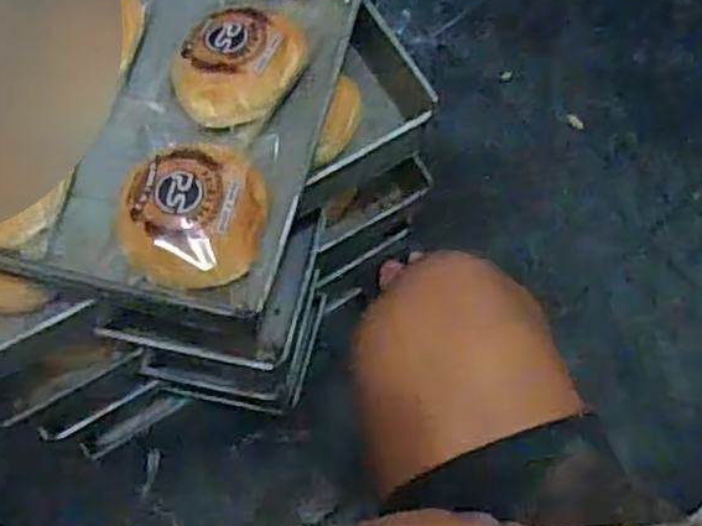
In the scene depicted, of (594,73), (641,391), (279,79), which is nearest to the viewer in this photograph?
(279,79)

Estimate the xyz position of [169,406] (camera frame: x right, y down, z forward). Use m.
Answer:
(-0.199, 0.156, 0.893)

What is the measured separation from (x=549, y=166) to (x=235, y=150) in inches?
26.35

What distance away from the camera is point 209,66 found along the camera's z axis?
0.544m

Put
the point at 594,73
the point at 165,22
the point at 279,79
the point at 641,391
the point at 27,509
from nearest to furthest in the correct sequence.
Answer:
1. the point at 279,79
2. the point at 165,22
3. the point at 27,509
4. the point at 641,391
5. the point at 594,73

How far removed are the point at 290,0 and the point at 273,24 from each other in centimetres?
3.9

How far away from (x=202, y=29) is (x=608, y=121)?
2.171 ft

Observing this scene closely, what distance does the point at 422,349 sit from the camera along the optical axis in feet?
1.385

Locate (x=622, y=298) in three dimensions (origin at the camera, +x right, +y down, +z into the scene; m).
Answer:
(0.341, 0.044, 1.028)

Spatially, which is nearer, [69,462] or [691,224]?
[69,462]

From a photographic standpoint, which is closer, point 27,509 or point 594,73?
point 27,509

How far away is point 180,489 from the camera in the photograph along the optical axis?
0.891 meters

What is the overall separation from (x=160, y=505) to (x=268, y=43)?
552 mm

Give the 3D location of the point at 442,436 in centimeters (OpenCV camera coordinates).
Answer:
(4.5, 8.6, 40.9)

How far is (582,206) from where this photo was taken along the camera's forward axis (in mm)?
1074

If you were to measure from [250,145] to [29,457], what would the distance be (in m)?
0.543

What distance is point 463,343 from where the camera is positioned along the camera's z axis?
427 millimetres

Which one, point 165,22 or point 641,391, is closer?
point 165,22

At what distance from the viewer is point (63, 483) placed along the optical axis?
0.894 m

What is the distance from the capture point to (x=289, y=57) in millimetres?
562

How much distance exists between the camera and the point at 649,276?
1.020 m

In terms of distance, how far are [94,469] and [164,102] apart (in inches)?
19.78

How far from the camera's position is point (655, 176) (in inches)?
40.92
